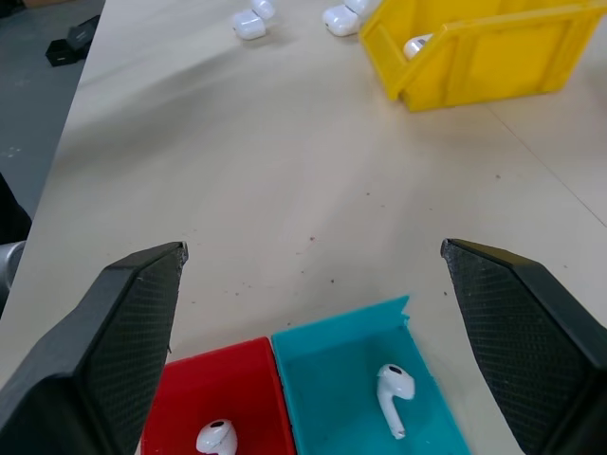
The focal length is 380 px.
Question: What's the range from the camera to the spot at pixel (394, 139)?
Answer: 31.7 centimeters

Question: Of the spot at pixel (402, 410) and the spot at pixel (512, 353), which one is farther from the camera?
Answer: the spot at pixel (402, 410)

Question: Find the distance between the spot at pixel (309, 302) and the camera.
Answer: 22.7 centimeters

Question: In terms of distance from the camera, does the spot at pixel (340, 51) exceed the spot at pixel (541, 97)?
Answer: yes

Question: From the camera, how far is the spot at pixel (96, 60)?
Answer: 46.8 centimeters

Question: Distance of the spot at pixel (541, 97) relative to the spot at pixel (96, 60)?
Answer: 50.1 centimeters

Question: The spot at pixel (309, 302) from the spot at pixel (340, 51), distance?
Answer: 31.7 centimeters

